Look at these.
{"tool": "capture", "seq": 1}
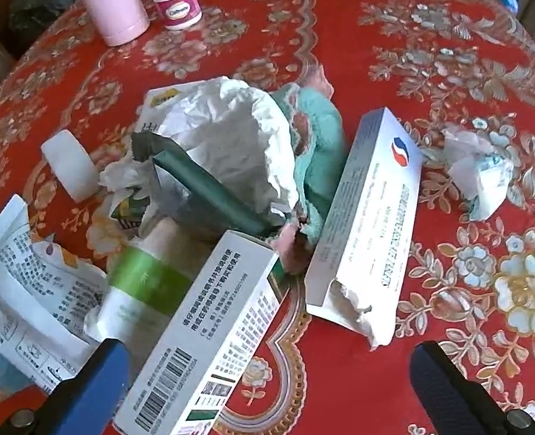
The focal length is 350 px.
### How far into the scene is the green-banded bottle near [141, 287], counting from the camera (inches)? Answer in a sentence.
I'd say 6.3 inches.

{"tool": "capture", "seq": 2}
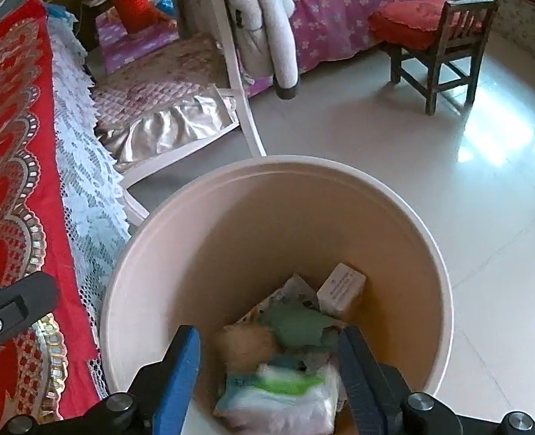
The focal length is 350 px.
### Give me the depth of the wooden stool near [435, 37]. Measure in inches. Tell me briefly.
About 37.3 inches.

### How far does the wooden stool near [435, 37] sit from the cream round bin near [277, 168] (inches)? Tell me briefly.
~39.8 inches

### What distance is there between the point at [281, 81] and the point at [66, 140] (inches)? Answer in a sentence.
It's about 20.1 inches.

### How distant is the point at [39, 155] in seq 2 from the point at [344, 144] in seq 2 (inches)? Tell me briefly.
About 41.1 inches apart.

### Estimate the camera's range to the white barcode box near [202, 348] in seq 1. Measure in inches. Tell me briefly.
5.1 inches or so.

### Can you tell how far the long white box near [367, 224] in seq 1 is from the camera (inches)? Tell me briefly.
Somewhere near 6.4 inches.

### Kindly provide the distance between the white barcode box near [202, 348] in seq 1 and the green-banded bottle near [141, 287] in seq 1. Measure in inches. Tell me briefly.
Roughly 2.0 inches.

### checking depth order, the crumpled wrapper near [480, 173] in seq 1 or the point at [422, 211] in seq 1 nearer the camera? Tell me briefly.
Closer: the crumpled wrapper near [480, 173] in seq 1

